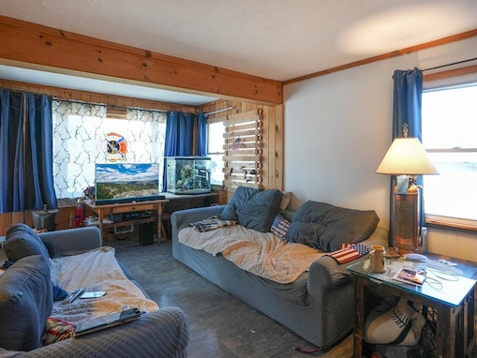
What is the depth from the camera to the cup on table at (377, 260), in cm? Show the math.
Edge pixels: (378, 244), (376, 273)
Real size across the view ≈ 17.9 cm
Size in pixels = √((378 − 376)² + (273 − 244)²) = 29 px
Focal length ≈ 290 px
Depth = focal length × real size ÷ size in pixels = 290 × 17.9 ÷ 29 = 179.0 cm
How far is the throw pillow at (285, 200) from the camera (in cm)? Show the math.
Edge pixels: (287, 191), (283, 210)
Real size across the view ≈ 24.2 cm
Size in pixels = √((287 − 283)² + (210 − 191)²) = 19 px
Depth = focal length × real size ÷ size in pixels = 290 × 24.2 ÷ 19 = 369.4 cm
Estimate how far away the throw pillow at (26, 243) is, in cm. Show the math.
Edge pixels: (3, 249), (47, 249)
Real size across the view ≈ 28.4 cm
Size in pixels = 47 − 3 = 44 px
Depth = focal length × real size ÷ size in pixels = 290 × 28.4 ÷ 44 = 187.2 cm
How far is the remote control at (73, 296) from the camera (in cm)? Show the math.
Edge pixels: (64, 303), (84, 288)
Real size across the view ≈ 15.8 cm
Size in pixels = √((84 − 64)² + (303 − 288)²) = 25 px
Depth = focal length × real size ÷ size in pixels = 290 × 15.8 ÷ 25 = 183.3 cm
